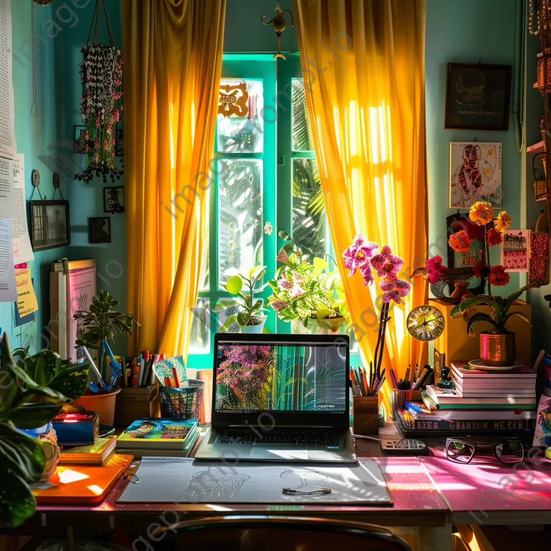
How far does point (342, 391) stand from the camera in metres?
1.87

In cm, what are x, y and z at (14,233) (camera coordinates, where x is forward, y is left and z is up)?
(176, 77, 12)

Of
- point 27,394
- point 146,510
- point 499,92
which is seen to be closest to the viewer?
point 27,394

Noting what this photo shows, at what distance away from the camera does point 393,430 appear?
1928 millimetres

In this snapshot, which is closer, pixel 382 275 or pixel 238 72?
pixel 382 275

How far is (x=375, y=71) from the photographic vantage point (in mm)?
2186

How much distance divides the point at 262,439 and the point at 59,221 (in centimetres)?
108

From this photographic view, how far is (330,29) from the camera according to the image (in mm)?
2182

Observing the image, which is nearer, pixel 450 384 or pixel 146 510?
pixel 146 510

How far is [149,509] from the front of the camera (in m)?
1.40

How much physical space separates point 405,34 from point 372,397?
1.32 metres

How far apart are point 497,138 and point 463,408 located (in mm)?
1062

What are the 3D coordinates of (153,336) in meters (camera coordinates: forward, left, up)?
(2.27, 0.47, -0.23)

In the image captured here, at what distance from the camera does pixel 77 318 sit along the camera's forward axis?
209cm

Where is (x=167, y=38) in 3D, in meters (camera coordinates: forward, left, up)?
(2.19, 0.40, 0.87)

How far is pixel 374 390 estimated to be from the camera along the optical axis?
193 cm

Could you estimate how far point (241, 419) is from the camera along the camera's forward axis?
6.09 ft

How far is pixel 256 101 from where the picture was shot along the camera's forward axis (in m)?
2.36

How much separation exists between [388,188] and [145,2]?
1.12 meters

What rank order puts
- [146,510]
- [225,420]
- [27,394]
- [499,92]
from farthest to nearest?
[499,92]
[225,420]
[146,510]
[27,394]

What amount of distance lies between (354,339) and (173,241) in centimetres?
80

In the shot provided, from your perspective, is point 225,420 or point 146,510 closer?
point 146,510

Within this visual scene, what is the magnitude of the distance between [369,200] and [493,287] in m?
0.60
